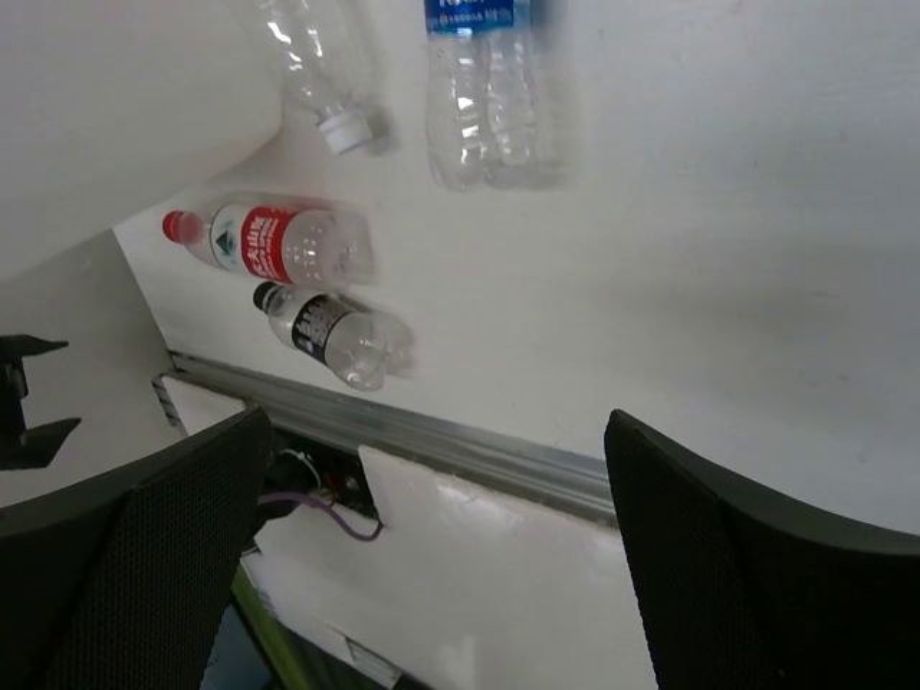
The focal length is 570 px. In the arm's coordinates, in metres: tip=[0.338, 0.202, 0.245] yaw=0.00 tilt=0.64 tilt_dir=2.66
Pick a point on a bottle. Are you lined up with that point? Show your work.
Bottle: at (276, 237)
Spot straight below the gripper: (683, 183)
Gap right in the picture ≈ -0.280 m
Gap up in the picture ≈ -0.078 m
Picture right, in the arm's axes = (cos(yaw), sin(yaw)) = (cos(0.00), sin(0.00)) = (1.000, 0.000)
Picture up, in the arm's axes = (-sin(yaw), cos(yaw)) = (0.000, 1.000)
Move = gap right × picture right + gap up × picture up = -0.280 × (1.000, 0.000) + (-0.078) × (0.000, 1.000) = (-0.280, -0.078) m
Target = tip + move = (0.338, 0.202) + (-0.280, -0.078) = (0.058, 0.124) m
Length of the move = √((-0.280)² + (-0.078)²) = 0.291 m
Lined up (within 0.02 m)? 0.291 ≥ 0.02, so no
